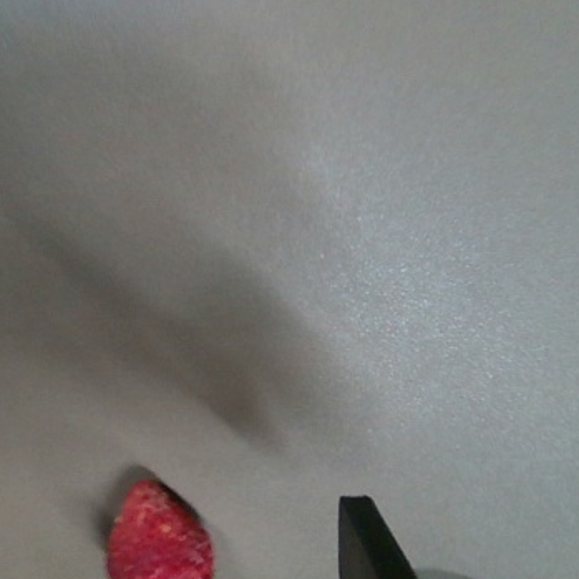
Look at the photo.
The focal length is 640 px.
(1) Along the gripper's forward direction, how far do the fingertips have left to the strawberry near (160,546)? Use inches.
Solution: Around 0.5 in forward.
